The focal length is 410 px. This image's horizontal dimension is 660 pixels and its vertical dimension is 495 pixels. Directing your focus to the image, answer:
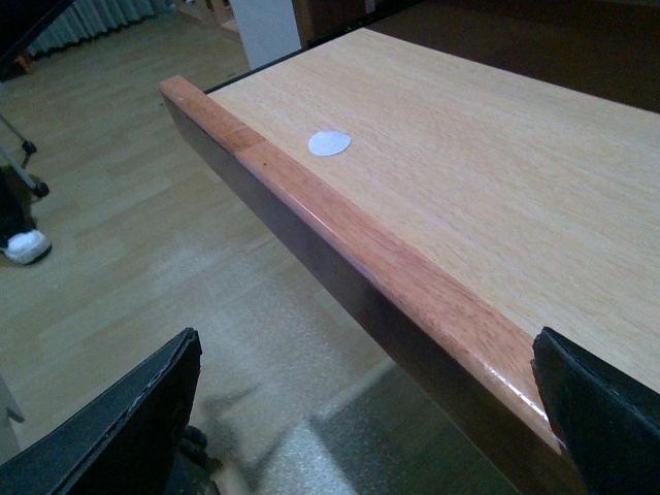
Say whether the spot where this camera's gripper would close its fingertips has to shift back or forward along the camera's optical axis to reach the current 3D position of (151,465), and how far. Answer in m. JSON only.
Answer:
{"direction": "back", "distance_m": 0.022}

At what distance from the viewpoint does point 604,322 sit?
13.4 centimetres

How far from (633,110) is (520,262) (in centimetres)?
13.4

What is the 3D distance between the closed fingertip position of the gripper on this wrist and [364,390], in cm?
81.0

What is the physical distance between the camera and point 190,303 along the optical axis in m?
1.122

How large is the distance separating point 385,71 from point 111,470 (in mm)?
297

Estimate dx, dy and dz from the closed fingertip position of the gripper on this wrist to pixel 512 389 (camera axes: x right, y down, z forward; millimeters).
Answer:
(38, 12, 2)

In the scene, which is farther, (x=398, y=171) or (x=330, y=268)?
(x=398, y=171)

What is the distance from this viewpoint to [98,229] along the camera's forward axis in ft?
4.766

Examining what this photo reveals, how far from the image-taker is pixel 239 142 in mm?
216

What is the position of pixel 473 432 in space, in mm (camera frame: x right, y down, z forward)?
(44, 55, 125)

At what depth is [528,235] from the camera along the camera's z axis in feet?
0.548

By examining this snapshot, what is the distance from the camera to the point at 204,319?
1.075 m

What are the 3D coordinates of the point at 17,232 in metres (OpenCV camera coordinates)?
(-1.077, -0.069, 1.399)

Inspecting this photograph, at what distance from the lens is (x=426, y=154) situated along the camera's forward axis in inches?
8.60

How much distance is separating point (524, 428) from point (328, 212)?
0.324 ft

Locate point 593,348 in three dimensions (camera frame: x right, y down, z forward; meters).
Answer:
(0.083, 0.030, 0.128)

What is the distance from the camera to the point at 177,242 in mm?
1323

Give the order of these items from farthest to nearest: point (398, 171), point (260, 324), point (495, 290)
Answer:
point (260, 324)
point (398, 171)
point (495, 290)

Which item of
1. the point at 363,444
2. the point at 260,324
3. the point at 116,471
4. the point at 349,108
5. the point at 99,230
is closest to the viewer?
the point at 116,471

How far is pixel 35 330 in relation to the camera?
1.153m

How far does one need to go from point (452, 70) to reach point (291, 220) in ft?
0.607

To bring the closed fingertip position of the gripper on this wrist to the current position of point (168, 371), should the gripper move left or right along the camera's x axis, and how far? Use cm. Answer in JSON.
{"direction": "left", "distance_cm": 4.0}

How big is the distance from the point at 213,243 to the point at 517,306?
122.2 cm

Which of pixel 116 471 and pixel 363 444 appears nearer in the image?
pixel 116 471

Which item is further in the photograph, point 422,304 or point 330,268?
point 330,268

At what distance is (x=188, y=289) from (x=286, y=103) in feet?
3.212
